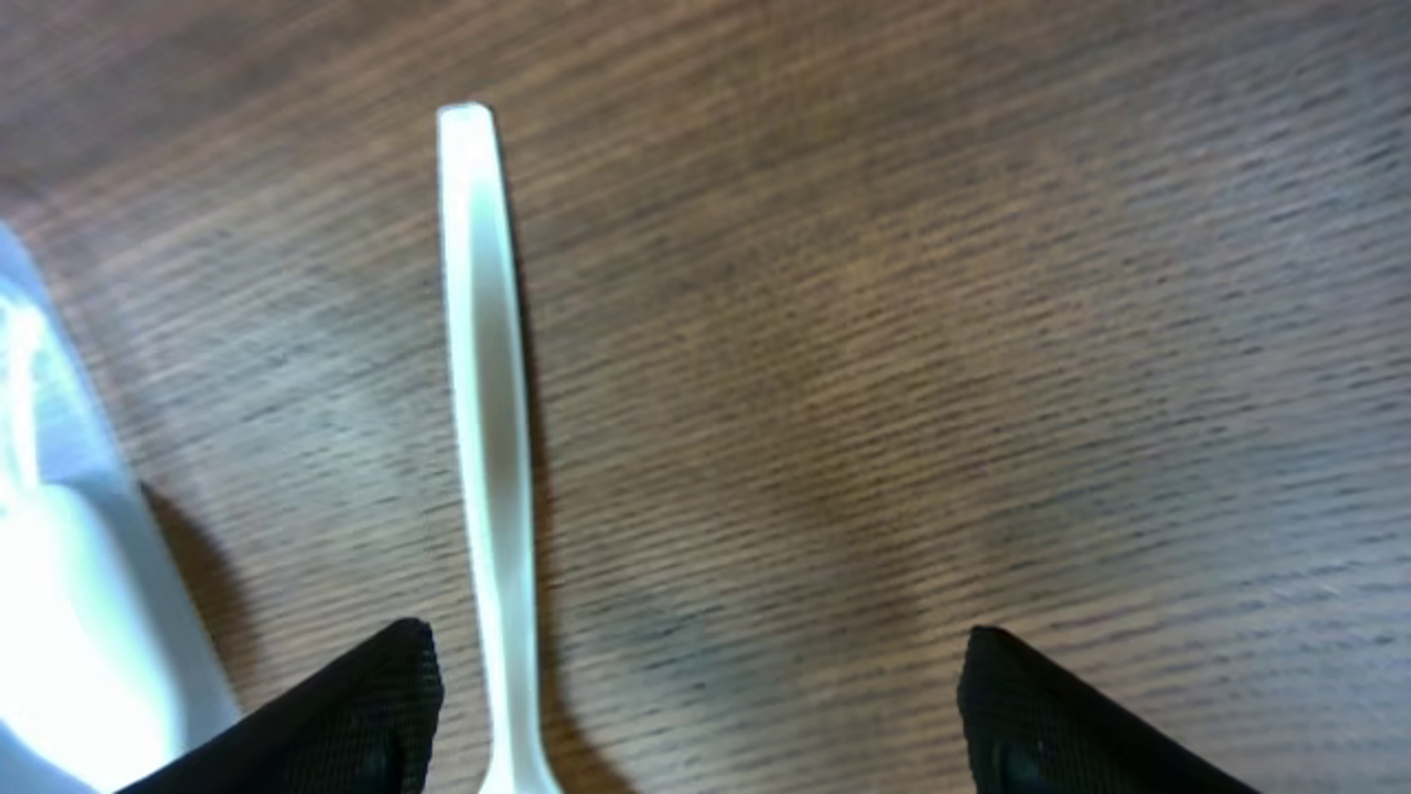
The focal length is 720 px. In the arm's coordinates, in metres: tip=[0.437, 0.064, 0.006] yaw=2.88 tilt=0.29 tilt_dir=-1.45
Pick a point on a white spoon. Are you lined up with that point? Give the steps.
White spoon: at (477, 252)
Going straight down, the gripper lands at: (710, 601)
Offset right in the image ~ -0.036 m
Offset up in the image ~ 0.053 m
Image right, in the arm's axes = (cos(yaw), sin(yaw)) = (cos(2.88), sin(2.88)) = (-0.966, 0.259)
Image up, in the arm's axes = (-sin(yaw), cos(yaw)) = (-0.259, -0.966)
Move = offset right * image right + offset up * image up = -0.036 * (-0.966, 0.259) + 0.053 * (-0.259, -0.966) = (0.021, -0.061) m
New position = tip + move = (0.437, 0.064) + (0.021, -0.061) = (0.458, 0.003) m
Distance to move = sqrt(0.021**2 + (-0.061)**2) = 0.065 m
Lined up (within 0.02 m)? 0.065 >= 0.02, so no
